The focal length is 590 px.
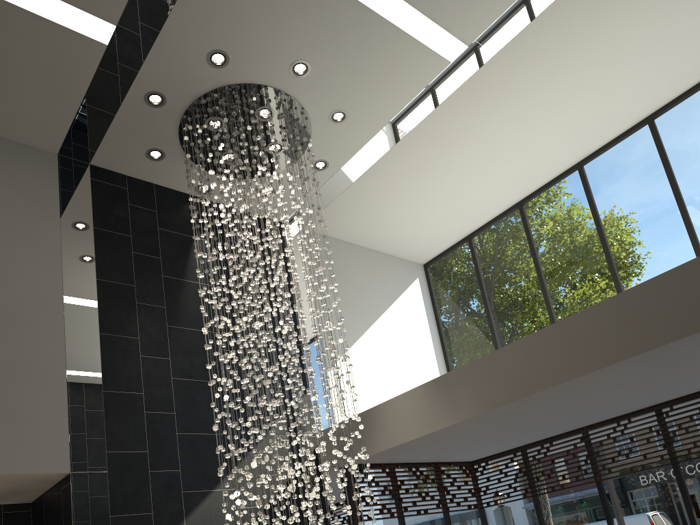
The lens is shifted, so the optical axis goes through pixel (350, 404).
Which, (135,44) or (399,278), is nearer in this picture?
(135,44)

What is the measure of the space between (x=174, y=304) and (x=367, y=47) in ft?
9.77

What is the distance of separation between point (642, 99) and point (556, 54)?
1446mm

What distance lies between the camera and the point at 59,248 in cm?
540

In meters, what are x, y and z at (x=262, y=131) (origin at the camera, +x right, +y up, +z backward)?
(-0.79, 2.46, -5.32)

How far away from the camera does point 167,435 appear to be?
5507 millimetres

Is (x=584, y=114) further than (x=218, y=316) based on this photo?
Yes

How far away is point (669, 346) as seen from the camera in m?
4.22

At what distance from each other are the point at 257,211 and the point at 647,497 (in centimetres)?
554

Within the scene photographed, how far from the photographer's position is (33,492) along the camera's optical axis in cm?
535

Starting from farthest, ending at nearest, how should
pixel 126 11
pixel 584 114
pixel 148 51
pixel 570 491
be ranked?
pixel 570 491
pixel 584 114
pixel 148 51
pixel 126 11

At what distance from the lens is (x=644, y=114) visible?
6.58 meters

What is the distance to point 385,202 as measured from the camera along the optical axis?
7.35m

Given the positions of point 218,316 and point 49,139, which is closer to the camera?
point 218,316

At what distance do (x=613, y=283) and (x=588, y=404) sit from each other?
76.5 inches

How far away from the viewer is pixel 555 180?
745 centimetres

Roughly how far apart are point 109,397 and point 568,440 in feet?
16.9

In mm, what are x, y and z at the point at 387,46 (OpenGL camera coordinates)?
(331, 3117, -5143)

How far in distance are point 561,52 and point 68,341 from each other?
5.25m

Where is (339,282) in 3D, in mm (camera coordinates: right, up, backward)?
(-139, 1592, -7727)

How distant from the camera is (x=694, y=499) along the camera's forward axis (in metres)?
6.09

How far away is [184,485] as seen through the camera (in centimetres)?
547

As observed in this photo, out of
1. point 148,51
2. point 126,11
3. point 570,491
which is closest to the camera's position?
point 126,11
